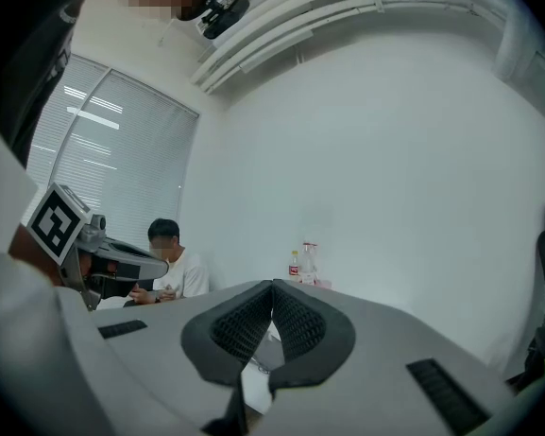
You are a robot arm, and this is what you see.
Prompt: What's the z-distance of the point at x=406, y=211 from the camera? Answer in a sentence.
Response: The depth of the point at x=406, y=211 is 19.4 inches.

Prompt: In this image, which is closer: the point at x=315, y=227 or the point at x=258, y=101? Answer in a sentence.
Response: From the camera's viewpoint, the closer of the point at x=315, y=227 and the point at x=258, y=101 is the point at x=315, y=227.

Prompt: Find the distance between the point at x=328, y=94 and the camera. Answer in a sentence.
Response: The distance between the lens and the point at x=328, y=94 is 29.4 inches.

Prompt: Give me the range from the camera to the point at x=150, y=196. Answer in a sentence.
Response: The picture puts the point at x=150, y=196 at a depth of 39.5 inches.

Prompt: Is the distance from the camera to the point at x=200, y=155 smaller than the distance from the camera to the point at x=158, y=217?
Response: No

